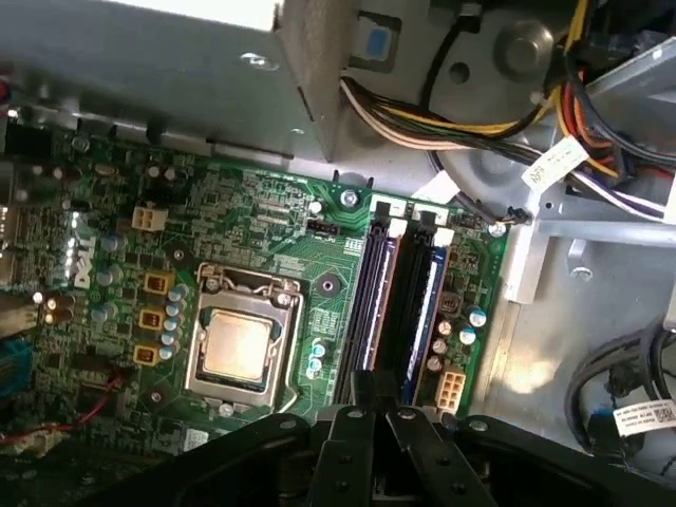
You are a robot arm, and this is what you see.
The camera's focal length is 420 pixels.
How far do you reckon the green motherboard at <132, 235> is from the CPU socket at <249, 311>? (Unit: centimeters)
The distance is about 7.0 cm.
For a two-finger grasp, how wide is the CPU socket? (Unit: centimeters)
5.0 cm, roughly.
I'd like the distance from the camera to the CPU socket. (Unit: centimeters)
20.2 cm or so.
